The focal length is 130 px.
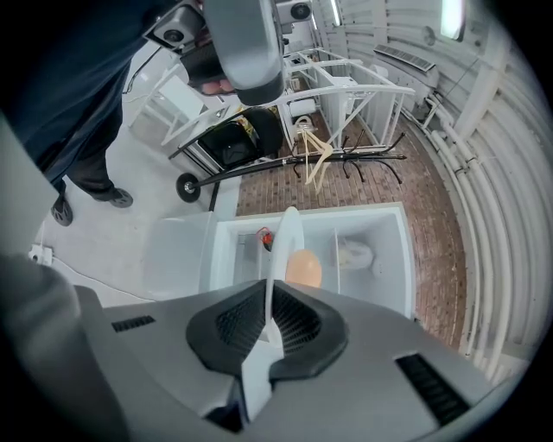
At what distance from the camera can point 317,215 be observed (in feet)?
1.600

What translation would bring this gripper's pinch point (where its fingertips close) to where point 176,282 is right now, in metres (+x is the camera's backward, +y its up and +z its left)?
(-0.380, -0.248, 0.457)

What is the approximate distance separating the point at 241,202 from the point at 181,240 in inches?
31.90

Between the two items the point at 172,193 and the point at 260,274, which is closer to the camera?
the point at 260,274

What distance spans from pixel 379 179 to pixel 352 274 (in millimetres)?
899

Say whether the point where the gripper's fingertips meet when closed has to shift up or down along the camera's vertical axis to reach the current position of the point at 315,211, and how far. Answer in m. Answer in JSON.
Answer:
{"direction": "up", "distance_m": 0.082}

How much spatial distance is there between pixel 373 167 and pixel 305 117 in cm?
80.7

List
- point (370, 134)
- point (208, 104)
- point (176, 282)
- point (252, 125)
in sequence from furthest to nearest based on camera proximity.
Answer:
point (370, 134), point (252, 125), point (208, 104), point (176, 282)

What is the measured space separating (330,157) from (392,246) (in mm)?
593

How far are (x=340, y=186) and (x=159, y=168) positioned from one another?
1.567 metres

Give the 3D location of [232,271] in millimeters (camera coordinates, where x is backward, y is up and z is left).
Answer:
(-629, -275, 224)

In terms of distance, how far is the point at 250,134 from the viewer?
3.114 ft

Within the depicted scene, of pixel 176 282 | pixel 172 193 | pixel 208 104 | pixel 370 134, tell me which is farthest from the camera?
pixel 370 134

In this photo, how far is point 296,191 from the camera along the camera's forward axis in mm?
1200

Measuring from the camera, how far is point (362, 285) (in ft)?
2.181

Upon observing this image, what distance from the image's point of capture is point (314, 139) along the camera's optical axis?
0.723 m

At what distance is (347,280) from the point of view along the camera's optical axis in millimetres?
706

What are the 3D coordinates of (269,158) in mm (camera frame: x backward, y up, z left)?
(-1258, 611, 72)

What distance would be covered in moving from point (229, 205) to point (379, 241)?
50.25 inches

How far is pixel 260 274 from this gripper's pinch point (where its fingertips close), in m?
0.560

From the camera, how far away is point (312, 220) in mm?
514

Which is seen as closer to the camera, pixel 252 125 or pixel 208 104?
pixel 208 104

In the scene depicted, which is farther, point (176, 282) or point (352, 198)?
point (352, 198)

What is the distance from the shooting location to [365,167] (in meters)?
1.075

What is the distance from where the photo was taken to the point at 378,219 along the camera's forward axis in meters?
0.465

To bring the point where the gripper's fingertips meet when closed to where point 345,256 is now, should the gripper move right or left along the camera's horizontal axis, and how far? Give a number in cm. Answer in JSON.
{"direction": "right", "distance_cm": 37.0}

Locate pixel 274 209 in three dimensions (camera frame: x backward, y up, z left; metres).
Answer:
(-1.209, 0.084, 0.017)
